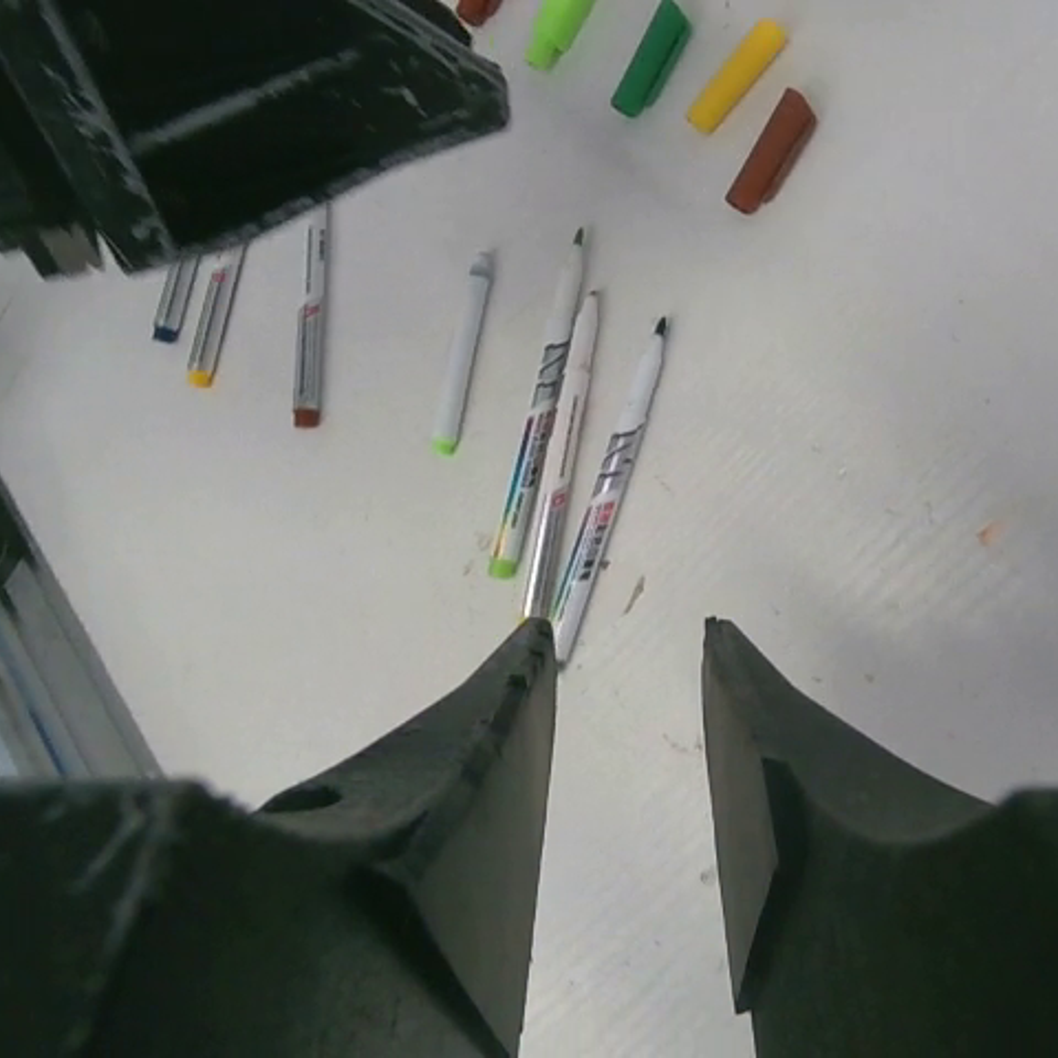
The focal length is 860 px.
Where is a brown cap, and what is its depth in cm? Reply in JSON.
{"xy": [790, 131], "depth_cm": 28.8}
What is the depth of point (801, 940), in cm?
6.5
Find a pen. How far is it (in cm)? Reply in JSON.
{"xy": [578, 583], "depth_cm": 31.2}
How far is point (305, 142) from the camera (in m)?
0.171
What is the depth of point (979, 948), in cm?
3.9
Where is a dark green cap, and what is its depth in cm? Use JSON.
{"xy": [657, 56], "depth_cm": 31.3}
